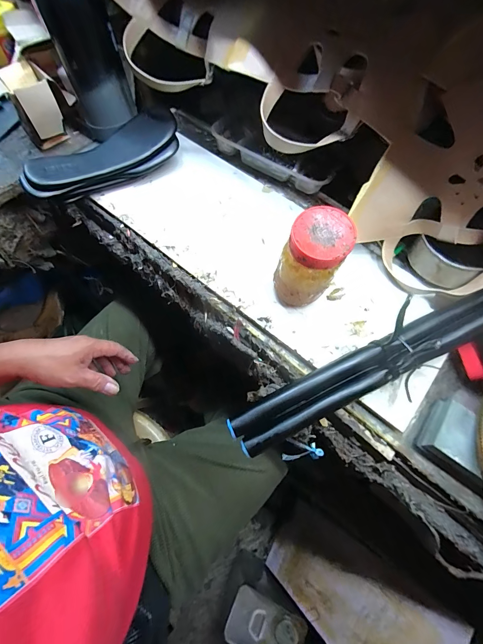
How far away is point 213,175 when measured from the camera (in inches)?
19.40

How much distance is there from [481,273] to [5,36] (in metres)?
0.881

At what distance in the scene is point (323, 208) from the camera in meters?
0.338

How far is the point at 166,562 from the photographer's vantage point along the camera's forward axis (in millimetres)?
432

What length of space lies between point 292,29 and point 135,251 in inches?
14.07

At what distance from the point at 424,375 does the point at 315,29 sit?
0.448 m

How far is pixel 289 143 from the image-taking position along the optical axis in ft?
1.272

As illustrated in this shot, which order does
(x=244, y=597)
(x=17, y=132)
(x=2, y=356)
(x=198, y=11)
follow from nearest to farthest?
(x=2, y=356) < (x=198, y=11) < (x=17, y=132) < (x=244, y=597)

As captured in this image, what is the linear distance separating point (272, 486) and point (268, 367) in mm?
232

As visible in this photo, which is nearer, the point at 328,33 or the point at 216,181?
the point at 328,33

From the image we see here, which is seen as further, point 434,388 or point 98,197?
point 98,197

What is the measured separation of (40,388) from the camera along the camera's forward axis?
519mm

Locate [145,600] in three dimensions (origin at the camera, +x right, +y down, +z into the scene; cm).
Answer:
(-12.7, 36.0, 40.3)

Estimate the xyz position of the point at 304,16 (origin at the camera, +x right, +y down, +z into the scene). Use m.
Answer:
(0.077, -0.382, 0.369)

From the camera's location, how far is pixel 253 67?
37.0 cm

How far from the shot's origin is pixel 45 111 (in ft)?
1.484

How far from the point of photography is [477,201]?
371mm

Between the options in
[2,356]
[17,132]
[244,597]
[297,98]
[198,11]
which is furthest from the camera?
[244,597]

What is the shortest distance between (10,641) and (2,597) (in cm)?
2.6

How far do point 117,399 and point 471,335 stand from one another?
0.544 m

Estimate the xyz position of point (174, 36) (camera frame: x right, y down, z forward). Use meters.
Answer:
(-0.100, -0.426, 0.426)

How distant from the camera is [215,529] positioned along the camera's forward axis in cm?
46.5
